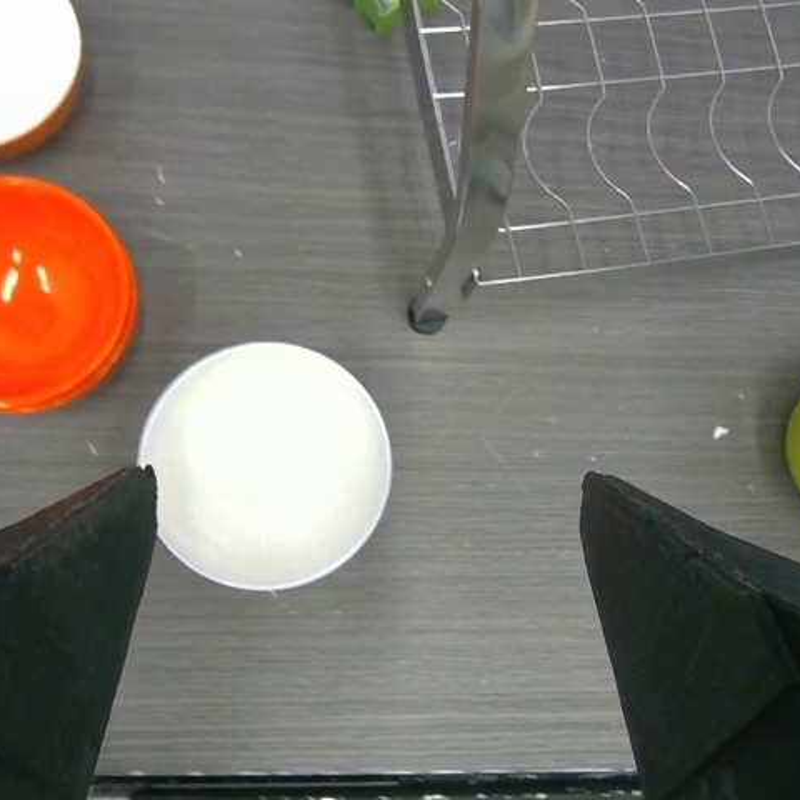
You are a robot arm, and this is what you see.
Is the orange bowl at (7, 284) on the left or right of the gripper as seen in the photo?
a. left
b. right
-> a
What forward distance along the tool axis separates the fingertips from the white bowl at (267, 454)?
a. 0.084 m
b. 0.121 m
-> b
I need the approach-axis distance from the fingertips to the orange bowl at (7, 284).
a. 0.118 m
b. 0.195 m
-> b
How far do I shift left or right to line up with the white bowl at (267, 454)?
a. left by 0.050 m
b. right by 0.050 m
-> a
